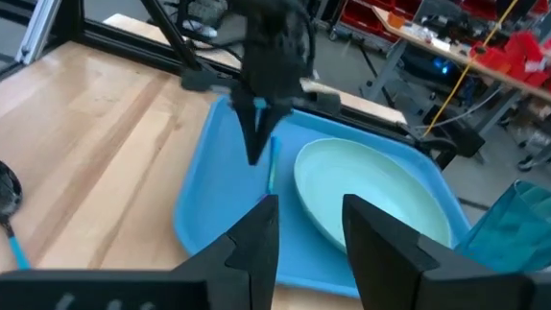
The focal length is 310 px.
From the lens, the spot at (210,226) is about 35 centimetres away.
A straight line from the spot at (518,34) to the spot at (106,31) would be 279 centimetres long.
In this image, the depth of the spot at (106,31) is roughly 56 centimetres.
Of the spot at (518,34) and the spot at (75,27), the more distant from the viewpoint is the spot at (518,34).
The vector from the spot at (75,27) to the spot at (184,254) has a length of 45 centimetres.
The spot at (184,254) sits 31 centimetres from the camera.
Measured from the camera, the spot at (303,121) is 57 centimetres away.
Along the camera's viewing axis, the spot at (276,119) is 35 centimetres out.
